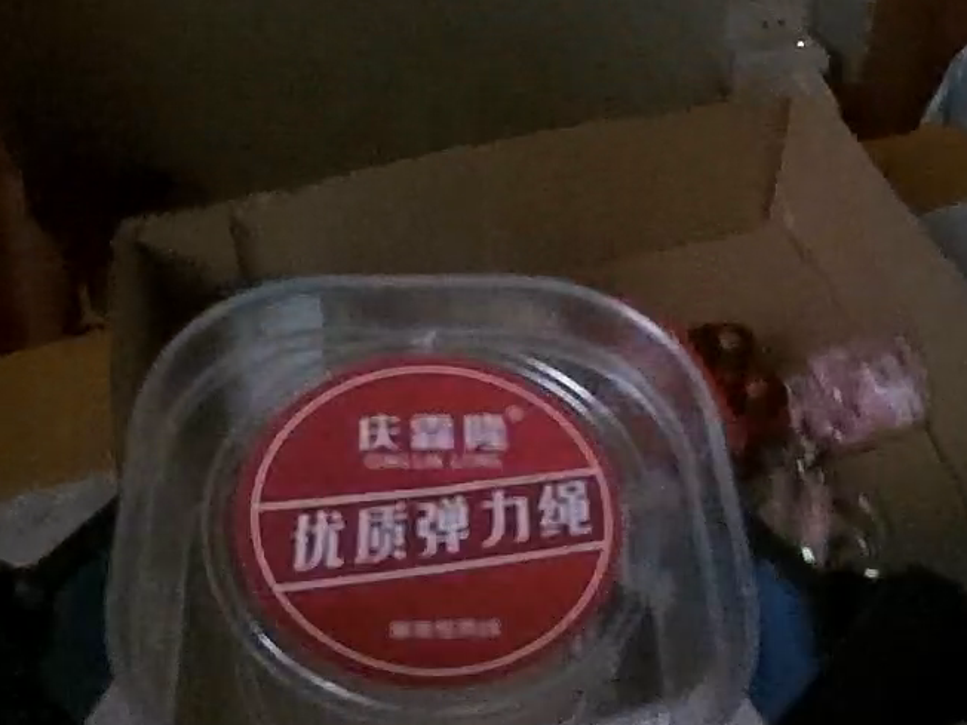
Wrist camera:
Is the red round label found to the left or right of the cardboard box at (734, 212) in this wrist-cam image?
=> left
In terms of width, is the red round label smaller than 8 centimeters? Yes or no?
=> yes
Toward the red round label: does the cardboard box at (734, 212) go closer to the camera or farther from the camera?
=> closer
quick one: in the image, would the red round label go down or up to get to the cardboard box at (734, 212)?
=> up
